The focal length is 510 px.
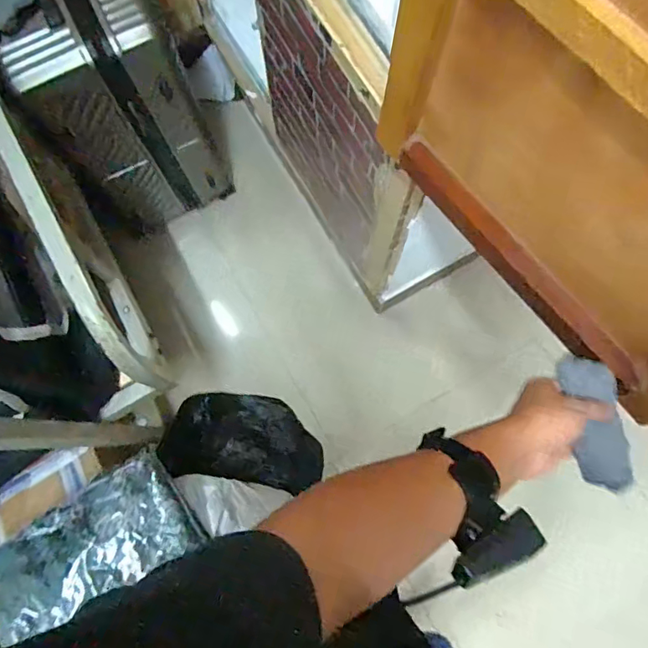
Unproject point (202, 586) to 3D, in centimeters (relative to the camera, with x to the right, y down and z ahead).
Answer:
(-7.9, 16.9, 33.3)

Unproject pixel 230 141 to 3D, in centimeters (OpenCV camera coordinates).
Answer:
(-27.9, -54.2, 150.8)

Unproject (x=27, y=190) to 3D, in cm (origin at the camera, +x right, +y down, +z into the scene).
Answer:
(-41.2, -18.5, 69.6)

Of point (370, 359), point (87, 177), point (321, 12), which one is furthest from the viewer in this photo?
point (370, 359)

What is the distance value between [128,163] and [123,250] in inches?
8.59

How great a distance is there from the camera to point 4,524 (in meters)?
1.022

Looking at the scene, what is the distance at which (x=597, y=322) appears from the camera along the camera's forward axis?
19.81 inches

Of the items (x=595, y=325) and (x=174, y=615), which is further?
(x=595, y=325)

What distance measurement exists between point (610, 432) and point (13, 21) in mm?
1017

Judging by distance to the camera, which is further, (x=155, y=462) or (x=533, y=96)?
(x=155, y=462)

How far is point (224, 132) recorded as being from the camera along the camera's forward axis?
1488mm

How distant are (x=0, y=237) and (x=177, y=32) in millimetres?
766

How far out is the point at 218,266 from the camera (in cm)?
141.5

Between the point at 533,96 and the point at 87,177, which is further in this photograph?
the point at 87,177

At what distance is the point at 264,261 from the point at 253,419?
0.453 meters

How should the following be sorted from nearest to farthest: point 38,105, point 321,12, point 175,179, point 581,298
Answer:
point 581,298 → point 321,12 → point 38,105 → point 175,179

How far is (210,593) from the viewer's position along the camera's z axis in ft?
1.095

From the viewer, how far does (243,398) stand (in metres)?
1.312

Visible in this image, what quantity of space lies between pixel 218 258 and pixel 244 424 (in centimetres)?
46.2

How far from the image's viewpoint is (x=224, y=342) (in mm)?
1412

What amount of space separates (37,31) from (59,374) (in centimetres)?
56.2

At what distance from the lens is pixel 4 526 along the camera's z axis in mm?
1021

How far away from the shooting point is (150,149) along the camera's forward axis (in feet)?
3.624
